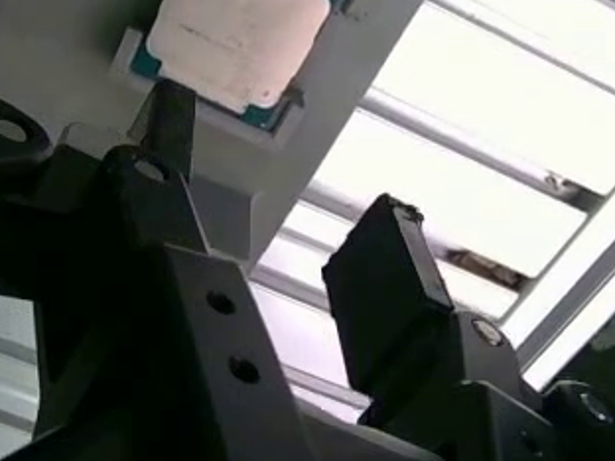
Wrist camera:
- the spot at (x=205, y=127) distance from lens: 25.0 cm
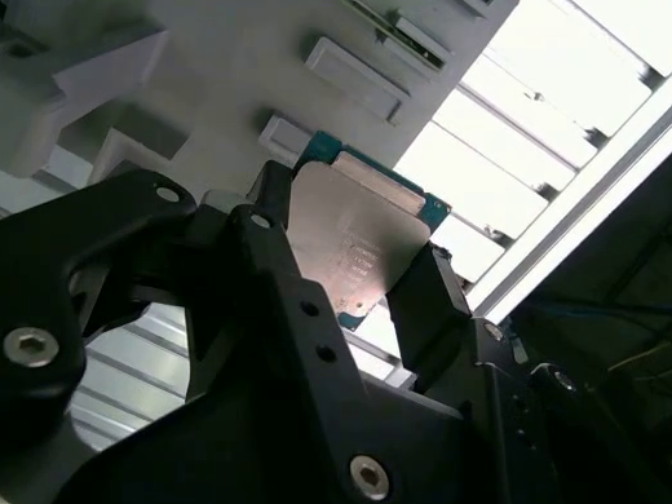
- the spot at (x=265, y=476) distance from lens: 6.5 cm
